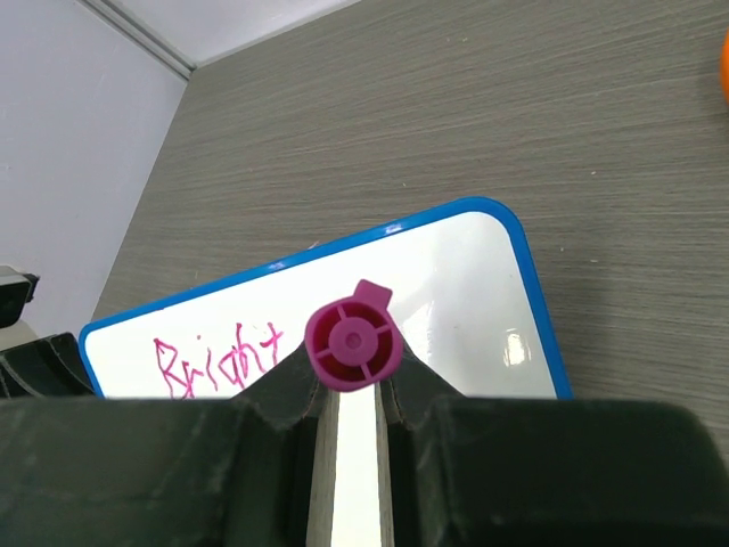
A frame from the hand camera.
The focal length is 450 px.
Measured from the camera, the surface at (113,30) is 71.5 centimetres away.
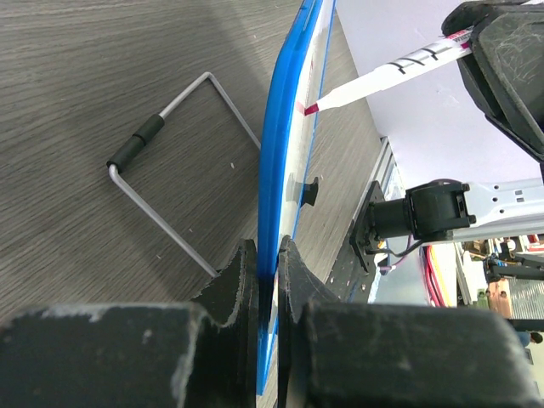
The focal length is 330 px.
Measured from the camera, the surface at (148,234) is 21.4 centimetres away.
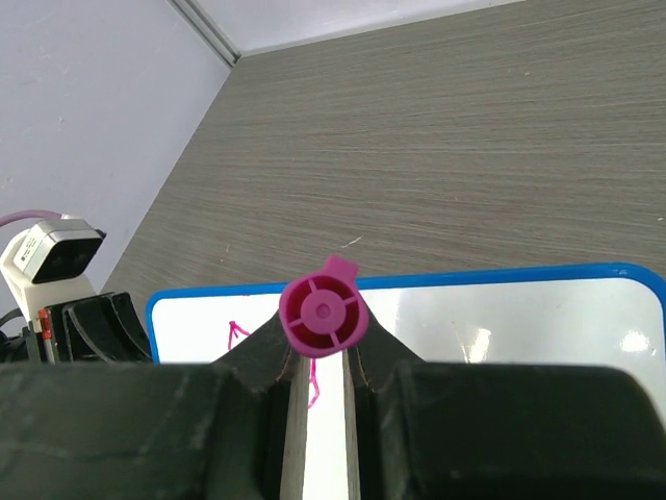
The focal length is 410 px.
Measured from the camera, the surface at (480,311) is 18.5 centimetres away.
